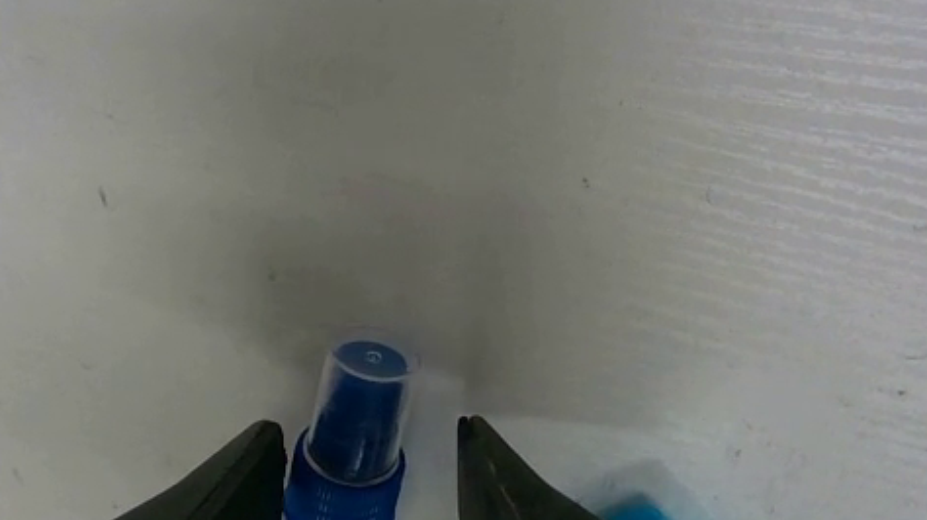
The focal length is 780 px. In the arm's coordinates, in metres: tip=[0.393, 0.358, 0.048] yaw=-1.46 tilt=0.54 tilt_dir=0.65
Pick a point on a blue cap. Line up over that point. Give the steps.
Blue cap: pixel (345, 501)
Spot straight below the gripper: (369, 433)
Gap right in the image ≈ -0.001 m
Gap up in the image ≈ -0.009 m
Image right, in the arm's axes = (cos(yaw), sin(yaw)) = (cos(-1.46), sin(-1.46)) = (0.111, -0.994)
Image up, in the arm's axes = (-sin(yaw), cos(yaw)) = (0.994, 0.111)
Move = gap right × image right + gap up × image up = -0.001 × (0.111, -0.994) + (-0.009) × (0.994, 0.111) = (-0.009, 0.000) m
Target = tip + move = (0.393, 0.358) + (-0.009, 0.000) = (0.384, 0.358) m
Length of the move = √((-0.009)² + 0.000²) = 0.009 m
Lined up to begin with (within 0.02 m)? 0.009 < 0.02, so yes
